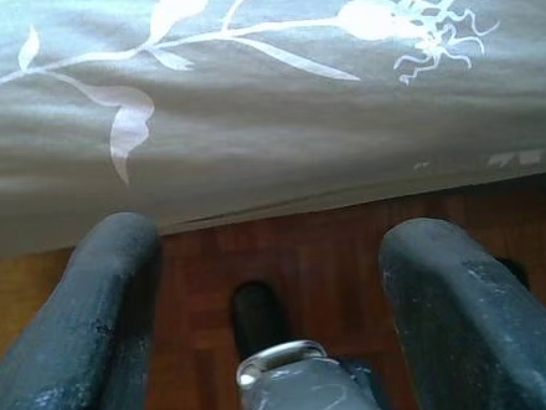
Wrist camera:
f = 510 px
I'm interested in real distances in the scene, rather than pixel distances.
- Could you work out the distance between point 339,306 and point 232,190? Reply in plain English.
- Between point 339,306 and point 232,190, the distance is 0.453 m.
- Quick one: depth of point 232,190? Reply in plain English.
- Point 232,190 has a depth from the camera of 0.284 m.
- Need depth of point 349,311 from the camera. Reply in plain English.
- The distance from the camera to point 349,311 is 0.697 m.
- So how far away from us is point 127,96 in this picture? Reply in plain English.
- From the lens, point 127,96 is about 0.244 m away.
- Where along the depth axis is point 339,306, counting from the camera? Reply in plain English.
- Point 339,306 sits 0.696 m from the camera.
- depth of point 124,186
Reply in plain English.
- The depth of point 124,186 is 0.273 m.
